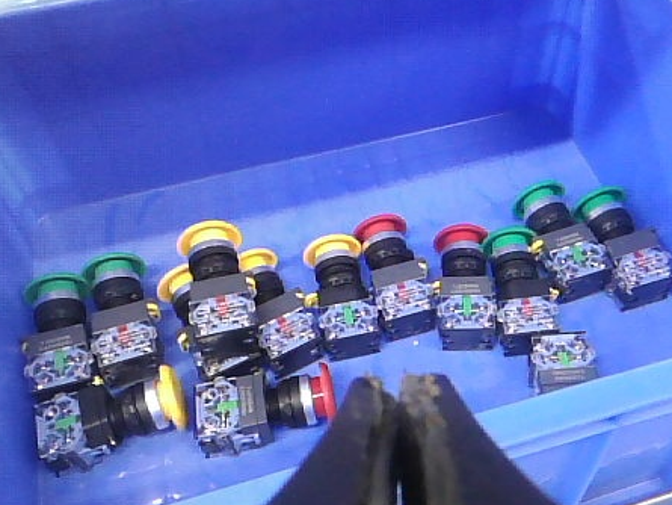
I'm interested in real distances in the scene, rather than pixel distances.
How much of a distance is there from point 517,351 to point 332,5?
241 mm

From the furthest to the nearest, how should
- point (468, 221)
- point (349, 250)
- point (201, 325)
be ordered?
point (468, 221) > point (349, 250) > point (201, 325)

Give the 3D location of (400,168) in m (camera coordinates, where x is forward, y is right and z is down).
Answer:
(0.549, 0.048, -0.062)

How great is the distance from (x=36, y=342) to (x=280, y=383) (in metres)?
0.14

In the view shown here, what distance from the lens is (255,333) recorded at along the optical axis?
423 millimetres

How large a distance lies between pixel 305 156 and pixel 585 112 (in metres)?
0.21

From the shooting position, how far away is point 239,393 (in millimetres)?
418

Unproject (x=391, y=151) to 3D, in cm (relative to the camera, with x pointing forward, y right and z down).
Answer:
(55.9, 4.2, -7.6)

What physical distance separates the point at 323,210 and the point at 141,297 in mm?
140

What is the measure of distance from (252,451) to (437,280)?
14.9 centimetres

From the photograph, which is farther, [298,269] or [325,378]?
[298,269]

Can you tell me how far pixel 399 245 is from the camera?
0.47 metres

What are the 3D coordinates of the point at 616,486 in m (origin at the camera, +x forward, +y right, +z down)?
(0.377, 0.146, 0.121)

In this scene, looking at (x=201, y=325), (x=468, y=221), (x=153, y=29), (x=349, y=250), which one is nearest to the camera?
(x=201, y=325)

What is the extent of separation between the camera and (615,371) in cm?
43.9

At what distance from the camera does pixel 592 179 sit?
530mm

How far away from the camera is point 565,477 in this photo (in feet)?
1.08

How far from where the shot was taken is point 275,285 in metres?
0.46

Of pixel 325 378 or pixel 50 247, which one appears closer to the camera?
pixel 325 378

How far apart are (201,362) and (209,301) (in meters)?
0.04

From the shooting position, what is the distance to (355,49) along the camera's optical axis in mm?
494

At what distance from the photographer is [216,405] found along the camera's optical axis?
41.5 centimetres
